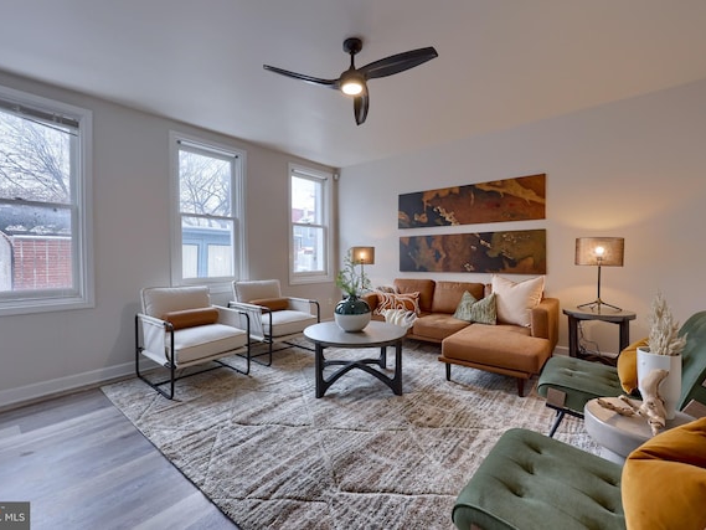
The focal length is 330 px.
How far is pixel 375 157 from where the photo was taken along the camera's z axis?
512cm

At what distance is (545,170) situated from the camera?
3.87m

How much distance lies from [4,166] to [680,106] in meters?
5.96

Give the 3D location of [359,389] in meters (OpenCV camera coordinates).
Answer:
(0.05, 1.09, 2.91)

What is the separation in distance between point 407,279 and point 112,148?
3.77 metres

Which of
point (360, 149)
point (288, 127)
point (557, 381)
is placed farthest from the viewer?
point (360, 149)

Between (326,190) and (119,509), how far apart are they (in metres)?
4.80

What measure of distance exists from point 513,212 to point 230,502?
13.0 feet

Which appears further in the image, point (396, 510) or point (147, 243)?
point (147, 243)

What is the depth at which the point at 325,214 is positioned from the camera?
221 inches

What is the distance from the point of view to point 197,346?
9.09 ft

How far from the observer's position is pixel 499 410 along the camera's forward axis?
8.37 ft

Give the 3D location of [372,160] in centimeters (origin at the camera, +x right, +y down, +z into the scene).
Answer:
(31, -167, 528)

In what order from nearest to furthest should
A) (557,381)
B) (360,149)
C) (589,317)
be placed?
(557,381) → (589,317) → (360,149)

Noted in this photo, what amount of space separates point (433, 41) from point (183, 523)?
3.19 metres

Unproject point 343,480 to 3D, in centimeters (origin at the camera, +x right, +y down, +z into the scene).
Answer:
(-6, 115, 175)

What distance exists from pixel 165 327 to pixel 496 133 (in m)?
4.22

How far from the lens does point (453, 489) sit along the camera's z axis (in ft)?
5.55

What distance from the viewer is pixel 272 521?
1.48m

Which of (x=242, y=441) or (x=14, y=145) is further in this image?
(x=14, y=145)

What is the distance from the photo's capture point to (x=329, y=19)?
82.2 inches

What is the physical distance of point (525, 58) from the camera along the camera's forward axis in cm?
257

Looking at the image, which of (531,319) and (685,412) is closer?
(685,412)
